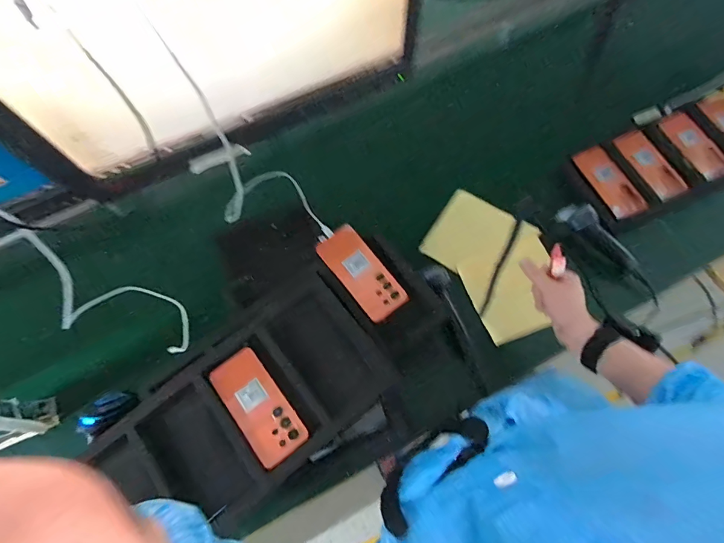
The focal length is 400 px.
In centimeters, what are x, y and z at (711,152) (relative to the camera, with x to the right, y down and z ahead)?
(75.9, -25.9, 85.7)

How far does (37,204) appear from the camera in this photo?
1.265 feet

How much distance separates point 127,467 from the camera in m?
0.552

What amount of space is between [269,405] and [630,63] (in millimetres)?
1134

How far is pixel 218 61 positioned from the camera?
0.390 metres

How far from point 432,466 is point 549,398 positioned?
0.179 m

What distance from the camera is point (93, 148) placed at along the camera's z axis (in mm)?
351

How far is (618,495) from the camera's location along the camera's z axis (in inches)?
10.82

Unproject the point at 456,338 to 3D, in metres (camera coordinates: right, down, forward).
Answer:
(0.174, 0.123, 0.730)

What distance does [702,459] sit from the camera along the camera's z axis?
10.32 inches

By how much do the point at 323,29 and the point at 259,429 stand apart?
1.722ft

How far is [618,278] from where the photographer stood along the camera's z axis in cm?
80.2

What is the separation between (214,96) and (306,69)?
0.331 ft

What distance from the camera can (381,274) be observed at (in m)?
0.697

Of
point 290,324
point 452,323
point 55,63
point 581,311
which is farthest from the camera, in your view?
point 452,323

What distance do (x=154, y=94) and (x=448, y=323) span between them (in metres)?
0.573

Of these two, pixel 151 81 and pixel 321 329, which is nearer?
pixel 151 81

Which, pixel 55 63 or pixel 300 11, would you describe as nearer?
pixel 55 63

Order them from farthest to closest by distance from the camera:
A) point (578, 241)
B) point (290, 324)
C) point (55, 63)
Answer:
point (578, 241)
point (290, 324)
point (55, 63)

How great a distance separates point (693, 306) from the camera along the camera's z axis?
1.439 metres

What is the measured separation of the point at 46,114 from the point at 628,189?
1016 millimetres

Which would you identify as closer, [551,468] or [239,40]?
[551,468]

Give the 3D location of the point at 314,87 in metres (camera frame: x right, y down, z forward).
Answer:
(-0.053, -0.206, 0.442)
